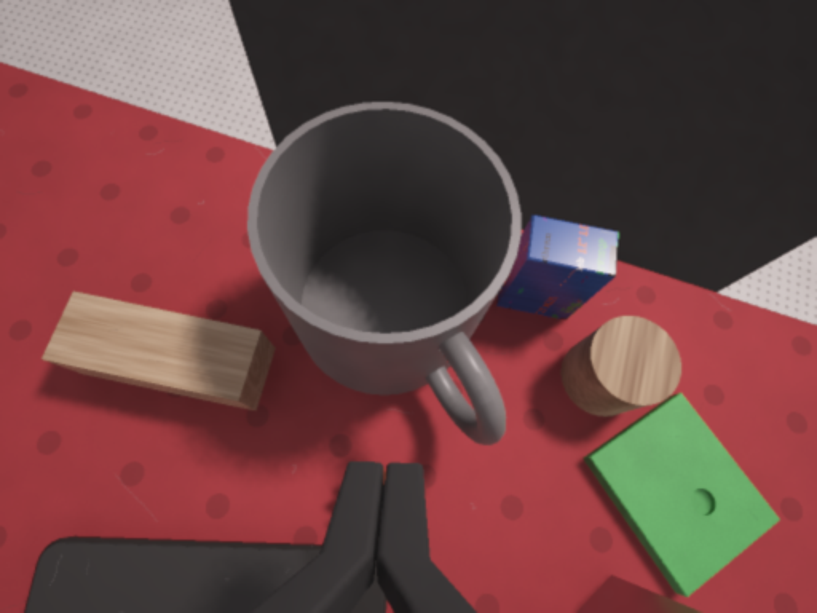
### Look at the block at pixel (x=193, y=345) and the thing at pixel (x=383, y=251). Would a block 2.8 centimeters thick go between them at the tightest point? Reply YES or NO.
NO

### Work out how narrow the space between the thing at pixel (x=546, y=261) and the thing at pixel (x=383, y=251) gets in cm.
Approximately 1.2 centimeters

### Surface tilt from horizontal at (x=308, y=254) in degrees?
Approximately 90°

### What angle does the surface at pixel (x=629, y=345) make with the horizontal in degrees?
Approximately 0°

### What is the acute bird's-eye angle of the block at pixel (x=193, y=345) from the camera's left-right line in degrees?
Approximately 11°

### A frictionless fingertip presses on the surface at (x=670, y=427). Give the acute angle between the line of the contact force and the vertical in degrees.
Approximately 0°

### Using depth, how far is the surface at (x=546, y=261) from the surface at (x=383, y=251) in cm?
Approximately 9.0 centimeters

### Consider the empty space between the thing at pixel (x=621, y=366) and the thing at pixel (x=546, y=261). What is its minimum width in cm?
Approximately 1.3 centimeters

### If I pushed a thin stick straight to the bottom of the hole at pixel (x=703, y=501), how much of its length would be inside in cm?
Approximately 0.3 centimeters

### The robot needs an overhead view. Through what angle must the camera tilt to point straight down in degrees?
Approximately 20°

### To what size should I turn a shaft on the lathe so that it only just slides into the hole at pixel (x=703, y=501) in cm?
Approximately 1.1 centimeters

